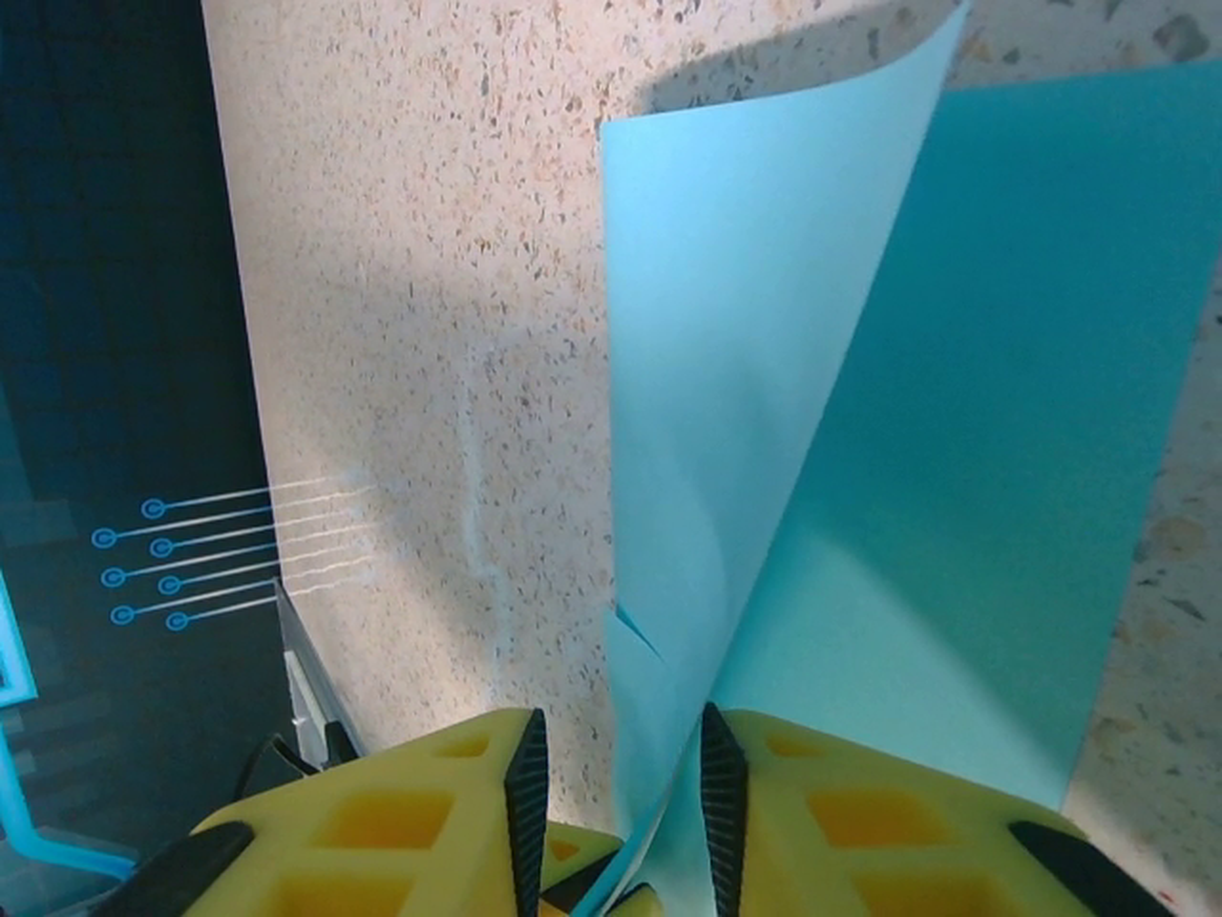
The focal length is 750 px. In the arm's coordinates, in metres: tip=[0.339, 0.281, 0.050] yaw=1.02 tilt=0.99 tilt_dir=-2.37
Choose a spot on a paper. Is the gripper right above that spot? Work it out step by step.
Paper: pixel (917, 480)
Spot straight below the gripper: (851, 648)
Offset right in the image ~ 0.009 m
Offset up in the image ~ 0.030 m
Image right, in the arm's axes = (cos(yaw), sin(yaw)) = (cos(1.02), sin(1.02)) = (0.523, 0.852)
Image up, in the arm's axes = (-sin(yaw), cos(yaw)) = (-0.852, 0.523)
Move = offset right * image right + offset up * image up = 0.009 * (0.523, 0.852) + 0.030 * (-0.852, 0.523) = (-0.021, 0.023) m
Goal = tip + move = (0.339, 0.281) + (-0.021, 0.023) = (0.318, 0.304) m
Distance to move = sqrt((-0.021)**2 + 0.023**2) = 0.031 m
Lined up (within 0.02 m)? 0.031 >= 0.02, so no
